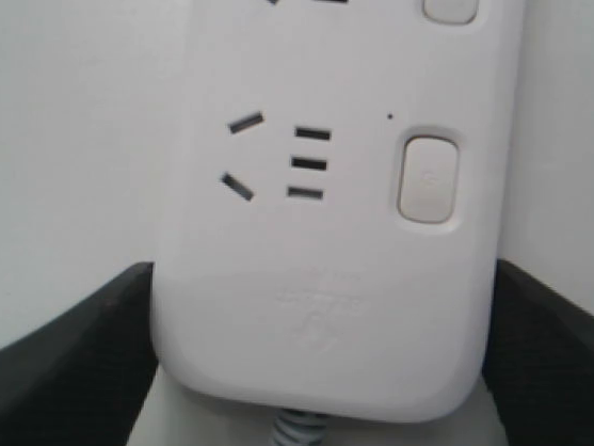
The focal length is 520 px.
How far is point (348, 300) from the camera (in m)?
0.109
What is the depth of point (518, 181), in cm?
14.2
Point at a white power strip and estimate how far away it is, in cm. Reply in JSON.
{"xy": [325, 260], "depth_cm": 11.0}
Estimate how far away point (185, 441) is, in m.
0.140
